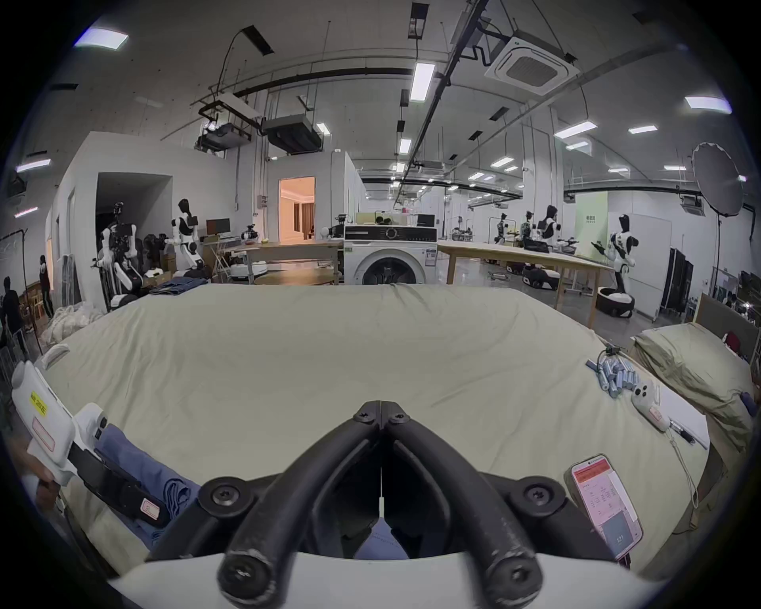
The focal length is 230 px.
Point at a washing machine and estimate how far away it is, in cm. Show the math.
Location: (379, 252)
Edge pixels: (343, 254), (436, 254)
Size in pixels = 436 - 343 = 93 px
Physical size ≈ 57.7 cm
Distance = focal length · physical size / size in pixels = 230 · 57.7 / 93 = 142.7 cm
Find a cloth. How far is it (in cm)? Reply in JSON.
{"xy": [487, 366], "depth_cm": 39.8}
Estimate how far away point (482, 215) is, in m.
7.076
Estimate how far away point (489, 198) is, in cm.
708.0
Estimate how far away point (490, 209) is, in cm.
700.9
